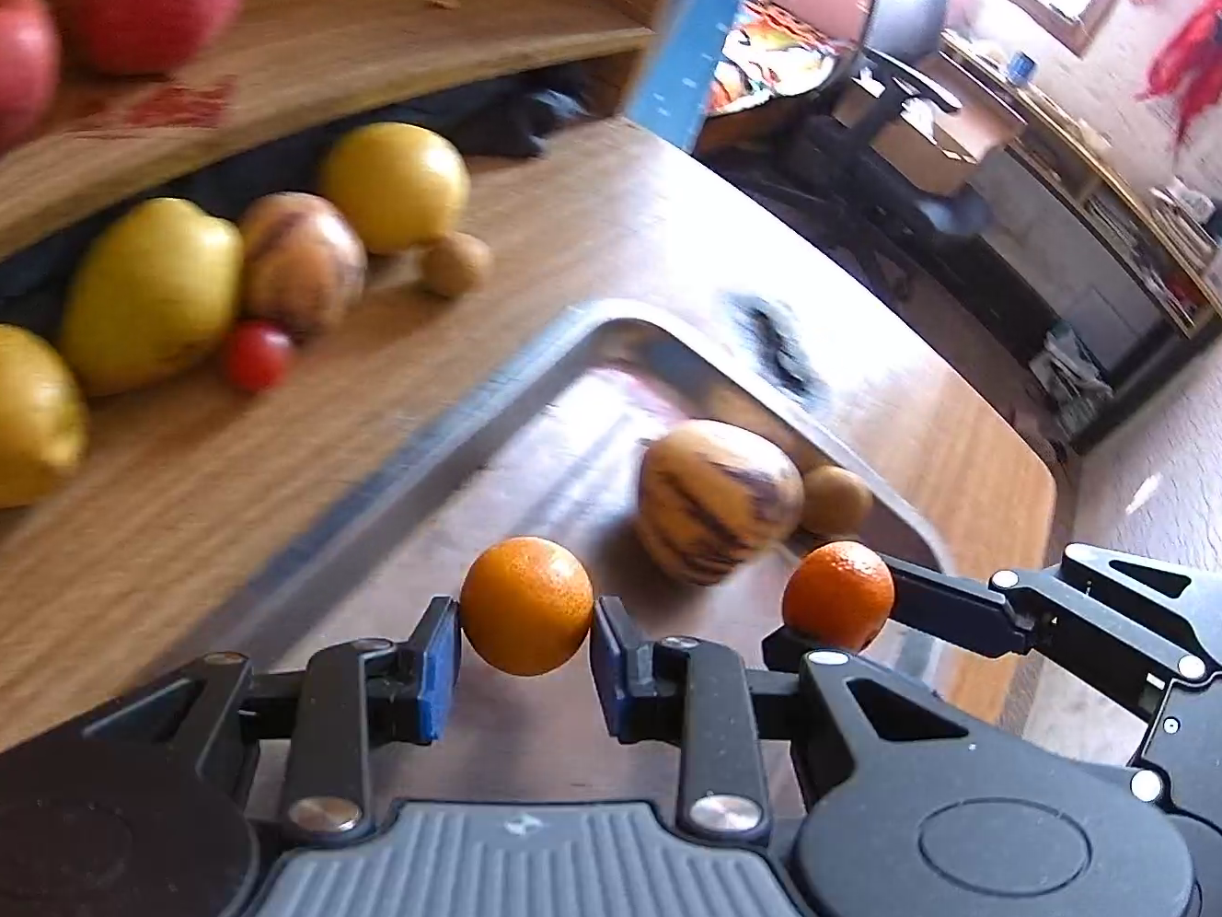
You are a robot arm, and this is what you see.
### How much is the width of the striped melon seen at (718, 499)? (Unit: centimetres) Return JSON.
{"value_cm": 5.4}

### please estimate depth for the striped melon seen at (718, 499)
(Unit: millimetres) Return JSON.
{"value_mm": 190}

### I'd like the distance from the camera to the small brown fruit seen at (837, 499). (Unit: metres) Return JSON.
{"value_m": 0.236}

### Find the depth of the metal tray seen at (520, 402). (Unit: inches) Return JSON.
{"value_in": 9.3}

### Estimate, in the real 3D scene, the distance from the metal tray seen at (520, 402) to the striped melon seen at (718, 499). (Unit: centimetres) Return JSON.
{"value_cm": 8.0}

